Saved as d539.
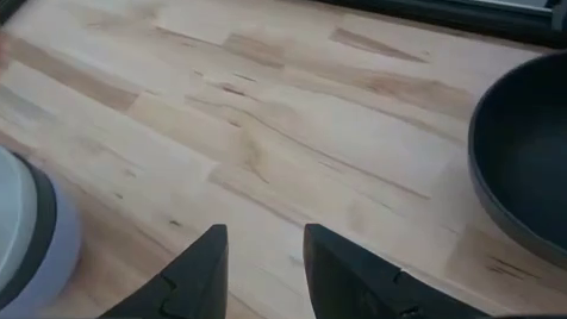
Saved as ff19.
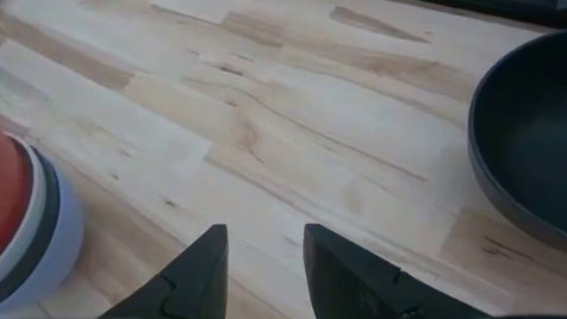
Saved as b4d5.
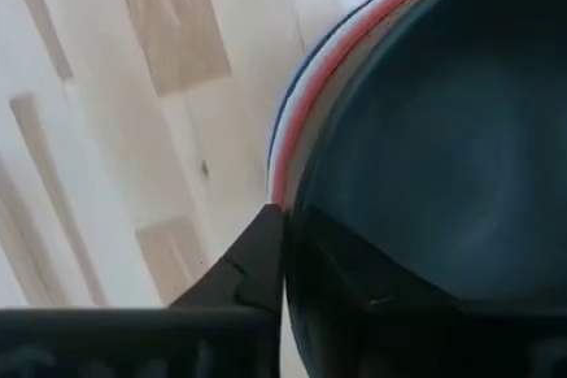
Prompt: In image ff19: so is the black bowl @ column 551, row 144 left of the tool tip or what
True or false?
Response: False.

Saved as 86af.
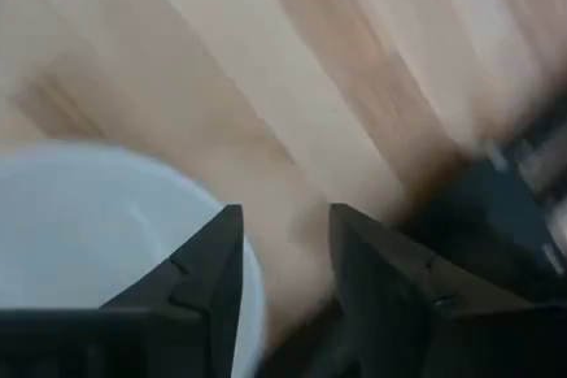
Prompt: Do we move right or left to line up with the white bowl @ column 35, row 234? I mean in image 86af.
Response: left

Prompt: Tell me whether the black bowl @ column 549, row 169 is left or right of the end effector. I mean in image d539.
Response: It's right for the black bowl @ column 549, row 169.

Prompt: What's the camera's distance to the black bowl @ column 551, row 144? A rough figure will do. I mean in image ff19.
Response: Somewhere near 275mm.

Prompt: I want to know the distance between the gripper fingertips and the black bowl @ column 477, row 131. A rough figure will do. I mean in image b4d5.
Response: Distance is 94mm.

